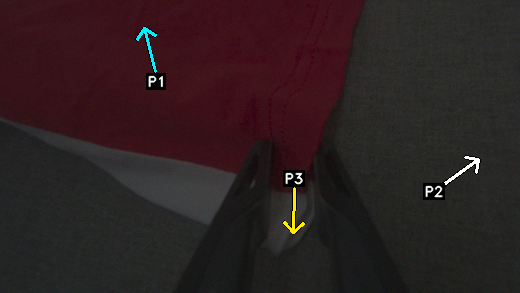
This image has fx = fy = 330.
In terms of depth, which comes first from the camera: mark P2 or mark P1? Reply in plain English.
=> Mark P2 is closer to the camera.
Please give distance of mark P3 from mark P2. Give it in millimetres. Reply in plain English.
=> Approximately 59 millimetres.
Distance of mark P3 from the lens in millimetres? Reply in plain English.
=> Estimated at 98 millimetres.
